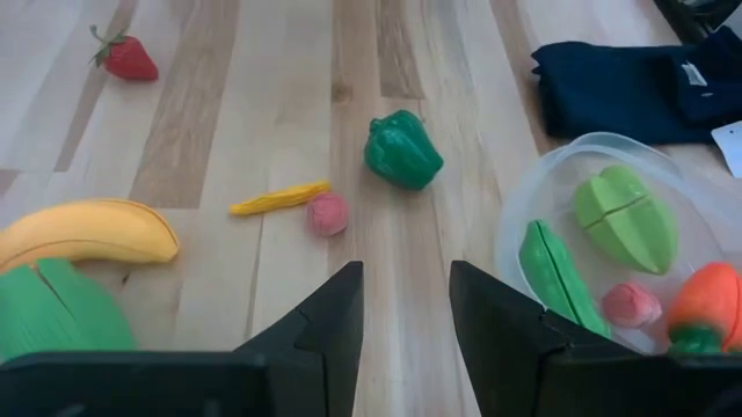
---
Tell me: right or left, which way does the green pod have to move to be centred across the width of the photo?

left

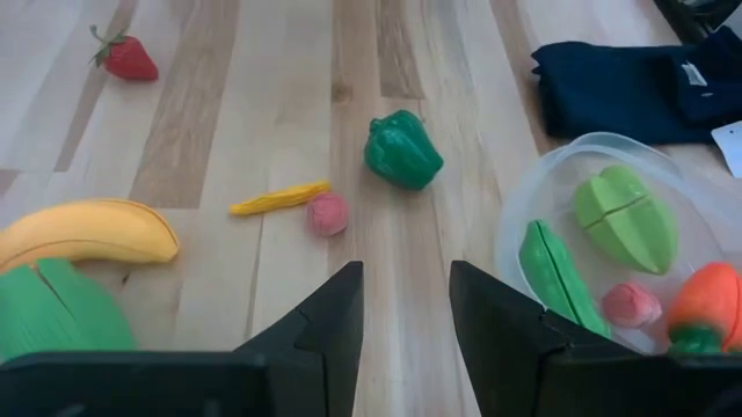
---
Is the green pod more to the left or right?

right

